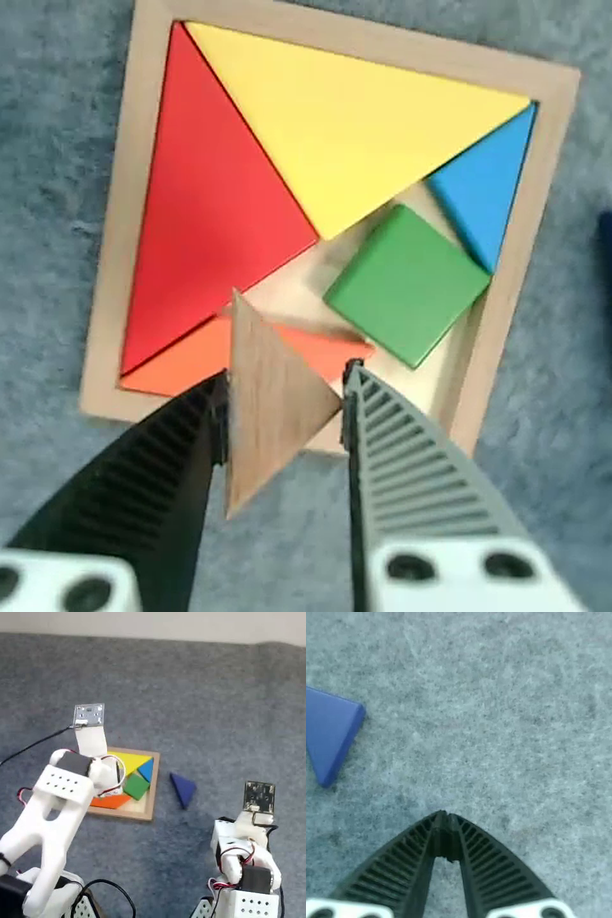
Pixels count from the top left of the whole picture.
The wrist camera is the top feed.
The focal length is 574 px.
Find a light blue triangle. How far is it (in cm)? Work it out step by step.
Pixel: (487, 185)
Edges: (438, 169), (515, 189)
Apparent size = √((515 - 438)² + (189 - 169)²) = 80 px
Physical size ≈ 2.3 cm
Distance from the camera = focal length · physical size / apparent size = 574 · 2.3 / 80 = 16.5 cm
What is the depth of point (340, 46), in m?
0.15
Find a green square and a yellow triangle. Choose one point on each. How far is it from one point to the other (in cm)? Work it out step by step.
Green square: at (407, 285), depth ≈ 16.5 cm
Yellow triangle: at (351, 121), depth ≈ 15.6 cm
Gap across the image ≈ 4.7 cm
Depth gap = 16.5 - 15.6 = 0.9 cm
Total distance = √(gap across the image² + depth gap²) = √(4.7² + 0.9²) = 4.8 cm
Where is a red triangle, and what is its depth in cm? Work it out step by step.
Pixel: (204, 211)
Edges: (146, 198), (309, 223)
Apparent size = √((309 - 146)² + (223 - 198)²) = 165 px
Physical size ≈ 4.5 cm
Distance from the camera = focal length · physical size / apparent size = 574 · 4.5 / 165 = 15.7 cm
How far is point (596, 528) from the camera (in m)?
0.20
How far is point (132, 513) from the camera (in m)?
0.09
